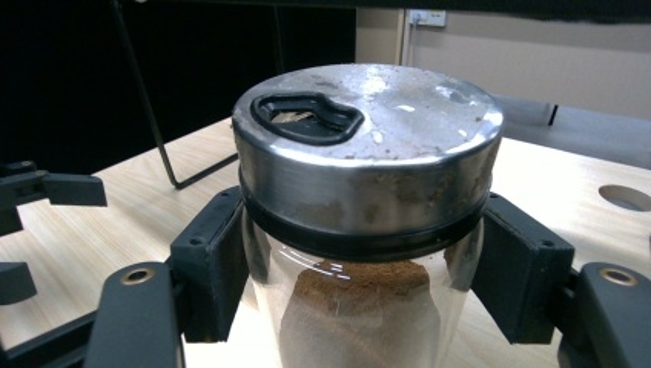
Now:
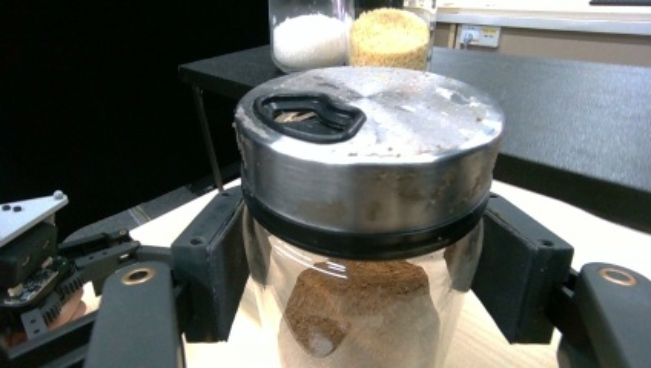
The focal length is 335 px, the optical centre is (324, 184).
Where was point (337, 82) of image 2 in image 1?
moved
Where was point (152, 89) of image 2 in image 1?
[86, 67]
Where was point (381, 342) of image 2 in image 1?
moved
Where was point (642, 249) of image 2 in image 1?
[584, 174]
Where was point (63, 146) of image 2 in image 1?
out of view
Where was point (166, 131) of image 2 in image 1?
[105, 114]
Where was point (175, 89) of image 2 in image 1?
[113, 68]
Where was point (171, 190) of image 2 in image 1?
hidden
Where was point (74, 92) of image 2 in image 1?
out of view
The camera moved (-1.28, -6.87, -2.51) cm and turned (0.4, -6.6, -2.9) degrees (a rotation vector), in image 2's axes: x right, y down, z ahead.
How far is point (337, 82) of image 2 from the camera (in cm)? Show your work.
Match in image 1: it moved, so can't triangulate
Depth ~ 7.0 cm
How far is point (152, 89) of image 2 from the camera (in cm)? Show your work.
Match in image 1: (86, 67)
Lens distortion: small
Corrected for the turn = (86, 67) rotated by (-0.4, 6.6, 2.9) degrees = (146, 67)
Parallax in y = 67 - 89 = -22 px
Pixels from centre = 67 - 184 = -117 px
Depth = (focal length * move down - pixels from centre * move ahead) / parallax = (335 * (-6.87) - (-117) * (-2.51)) / (-22) = (-2301.45 - 293.67) / (-22) = -2595.12 / (-22) = 118.0 cm
